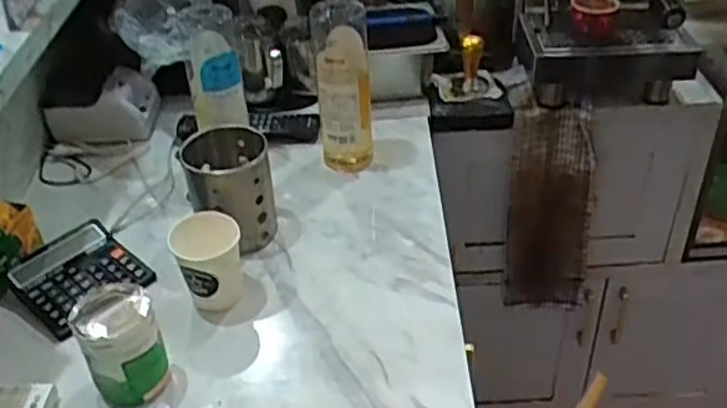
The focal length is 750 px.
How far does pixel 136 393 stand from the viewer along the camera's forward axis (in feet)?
2.43

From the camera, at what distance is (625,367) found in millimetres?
1522

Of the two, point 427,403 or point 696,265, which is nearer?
point 427,403

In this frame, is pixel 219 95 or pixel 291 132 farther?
pixel 291 132

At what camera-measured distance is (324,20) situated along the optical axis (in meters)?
0.98

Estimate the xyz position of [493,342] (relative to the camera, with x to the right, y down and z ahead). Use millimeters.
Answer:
(252, 269, 1463)

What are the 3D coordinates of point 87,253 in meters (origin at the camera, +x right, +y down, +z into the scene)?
(-0.335, 0.060, 0.917)

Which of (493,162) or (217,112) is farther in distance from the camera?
(493,162)

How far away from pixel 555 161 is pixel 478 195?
136 millimetres

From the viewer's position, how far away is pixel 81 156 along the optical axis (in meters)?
1.12

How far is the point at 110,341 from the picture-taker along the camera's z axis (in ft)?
2.28

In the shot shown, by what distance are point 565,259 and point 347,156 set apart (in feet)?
1.60

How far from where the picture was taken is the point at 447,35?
1.20m

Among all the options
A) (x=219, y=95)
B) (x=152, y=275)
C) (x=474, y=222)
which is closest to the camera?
(x=152, y=275)

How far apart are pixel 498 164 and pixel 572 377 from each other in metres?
0.56

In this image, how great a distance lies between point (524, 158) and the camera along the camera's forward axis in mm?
1162

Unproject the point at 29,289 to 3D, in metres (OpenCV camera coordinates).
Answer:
(-0.386, 0.099, 0.872)

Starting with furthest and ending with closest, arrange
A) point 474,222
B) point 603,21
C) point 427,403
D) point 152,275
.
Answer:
1. point 474,222
2. point 603,21
3. point 152,275
4. point 427,403

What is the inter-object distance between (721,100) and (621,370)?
24.40 inches

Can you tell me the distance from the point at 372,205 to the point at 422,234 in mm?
88

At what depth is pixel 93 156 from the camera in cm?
112.0

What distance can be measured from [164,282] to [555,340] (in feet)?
2.71

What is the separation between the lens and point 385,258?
3.003 feet
